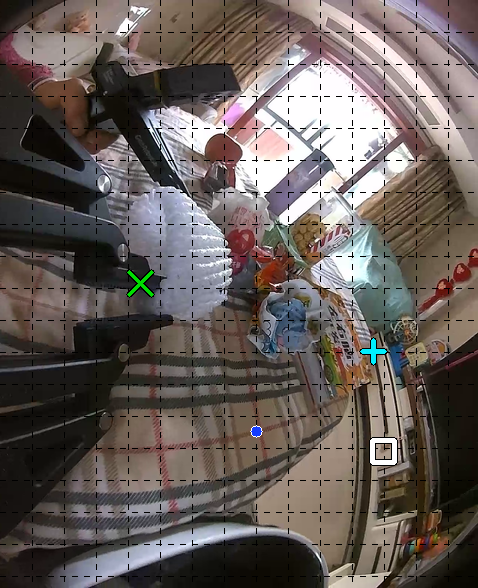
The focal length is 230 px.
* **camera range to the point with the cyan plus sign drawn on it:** 60.5 inches
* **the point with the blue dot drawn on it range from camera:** 5.3 inches
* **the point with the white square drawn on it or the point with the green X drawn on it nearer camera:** the point with the green X drawn on it
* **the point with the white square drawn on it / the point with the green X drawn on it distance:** 63.8 inches
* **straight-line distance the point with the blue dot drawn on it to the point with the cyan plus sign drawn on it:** 73.7 inches
